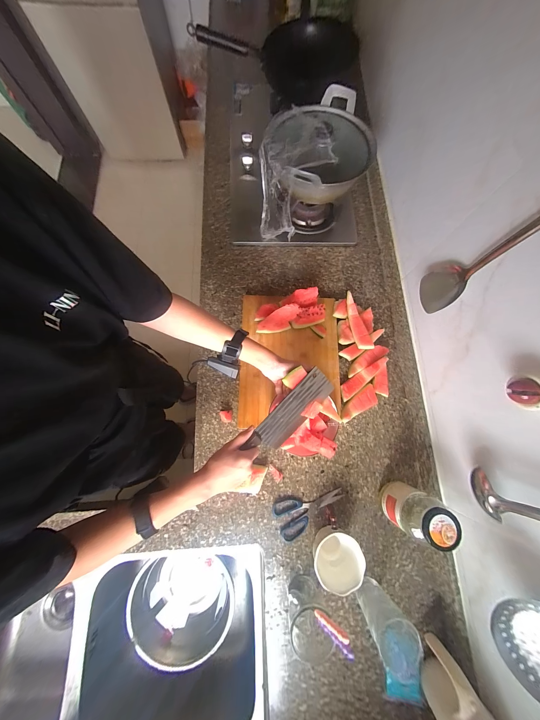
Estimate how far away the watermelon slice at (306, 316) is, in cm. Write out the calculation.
Endpoints: (291, 322), (325, 313)
Actual size ≈ 10.0 cm
Size in the image = √((325 − 291)² + (322 − 313)²) = 35 px
Focal length ≈ 230 px
Distance from the camera = focal length × actual size ÷ size in the image = 230 × 10.0 ÷ 35 = 65.7 cm
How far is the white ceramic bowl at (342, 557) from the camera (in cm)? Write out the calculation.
Endpoints: (340, 531), (340, 597)
Actual size ≈ 14.5 cm
Size in the image = 597 − 531 = 66 px
Distance from the camera = focal length × actual size ÷ size in the image = 230 × 14.5 ÷ 66 = 50.5 cm
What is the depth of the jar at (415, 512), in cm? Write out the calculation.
Endpoints: (380, 495), (462, 536)
Actual size ≈ 20.2 cm
Size in the image = √((462 − 380)² + (536 − 495)²) = 92 px
Distance from the camera = focal length × actual size ÷ size in the image = 230 × 20.2 ÷ 92 = 50.5 cm
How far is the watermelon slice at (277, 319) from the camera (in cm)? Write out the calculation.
Endpoints: (259, 333), (296, 304)
Actual size ≈ 12.4 cm
Size in the image = √((296 − 259)² + (333 − 304)²) = 47 px
Distance from the camera = focal length × actual size ÷ size in the image = 230 × 12.4 ÷ 47 = 60.7 cm
